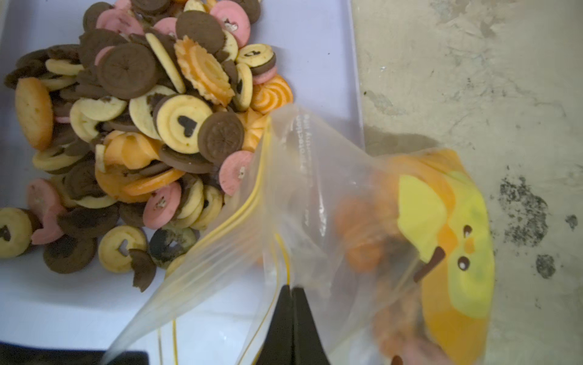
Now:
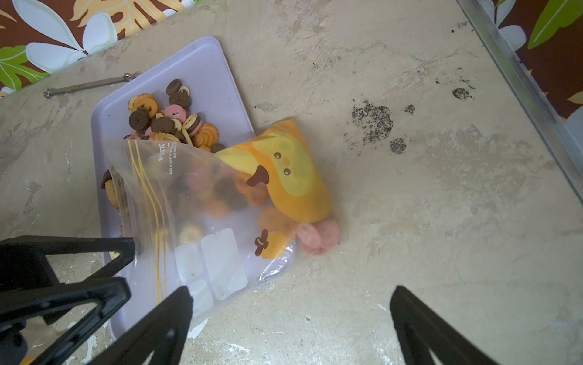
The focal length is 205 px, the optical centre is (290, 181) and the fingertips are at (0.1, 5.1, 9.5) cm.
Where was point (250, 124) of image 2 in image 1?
[359, 119]
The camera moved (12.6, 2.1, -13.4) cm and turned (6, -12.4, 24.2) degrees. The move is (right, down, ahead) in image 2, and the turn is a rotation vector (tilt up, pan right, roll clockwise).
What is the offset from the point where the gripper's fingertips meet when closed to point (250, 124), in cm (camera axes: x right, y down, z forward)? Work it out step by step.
Match in image 1: (359, 119)
Lens distortion: small
Corrected for the turn = (359, 119) rotated by (-6, 12.4, -24.2) degrees = (378, 104)
Parallax in x = 378 - 250 = 128 px
Pixels from centre = 378 - 290 = 88 px
Depth = (focal length · move right - pixels from centre · move ahead) / parallax = (205 · 12.6 - 88 · (-13.4)) / 128 = (2583 - (-1179.2)) / 128 = 3762.2 / 128 = 29.4 cm
Right of the camera ≈ -5.7 cm
Down from the camera ≈ -7.6 cm
Offset = (right, down, depth) - fingertips = (-5.7, -7.6, 29.4) - (0.1, 5.1, 9.5) = (-5.8, -12.7, 19.9) cm
Between the fingers? no
